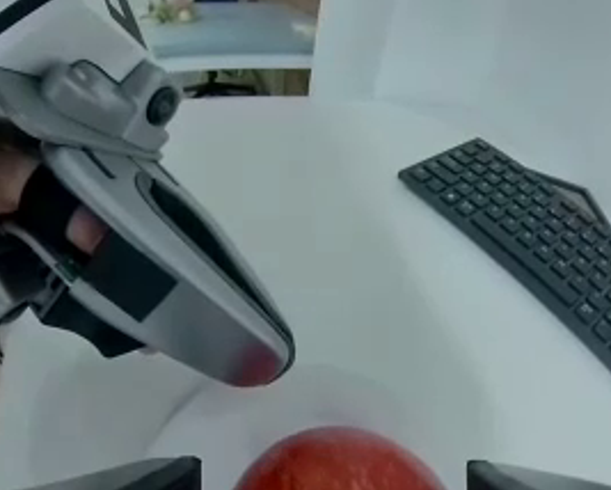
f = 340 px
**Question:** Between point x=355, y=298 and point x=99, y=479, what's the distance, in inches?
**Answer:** 7.8 inches.

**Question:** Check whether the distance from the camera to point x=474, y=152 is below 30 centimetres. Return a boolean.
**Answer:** False

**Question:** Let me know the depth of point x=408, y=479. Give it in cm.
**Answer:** 6.6 centimetres.

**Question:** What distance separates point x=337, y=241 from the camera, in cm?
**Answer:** 28.1 centimetres.

